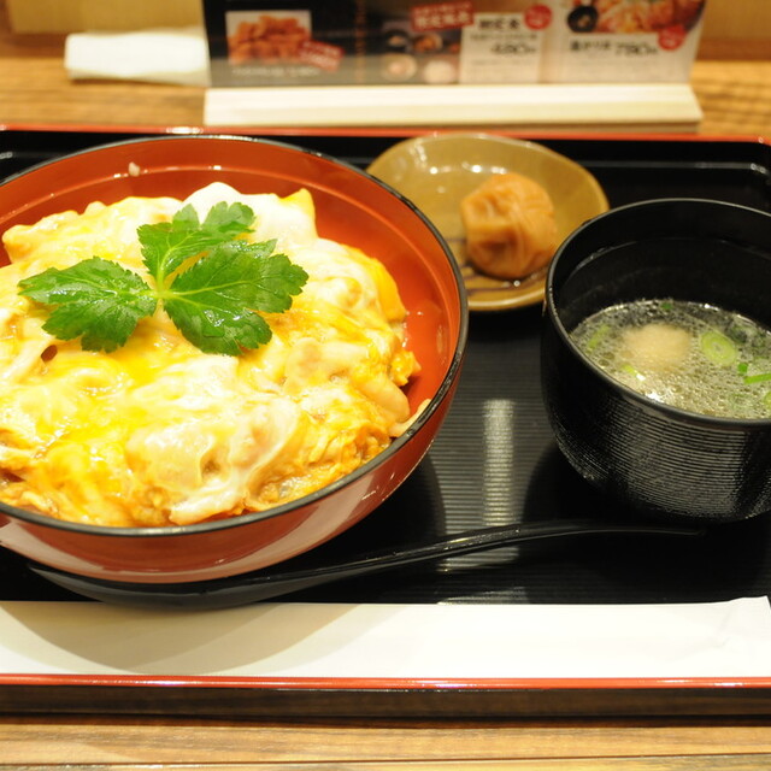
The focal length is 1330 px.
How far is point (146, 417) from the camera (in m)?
0.402
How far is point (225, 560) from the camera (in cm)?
39.6
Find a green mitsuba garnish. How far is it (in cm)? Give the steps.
Location: (181, 284)
Opposite edges: (22, 294), (301, 270)
Span in the image = sqrt((301 - 22)^2 + (294 - 270)^2) = 280 px
True span: about 9.0 cm
Distance = focal length * true span / span in the image = 1330 * 9.0 / 280 = 42.8 cm
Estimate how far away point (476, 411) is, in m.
0.487
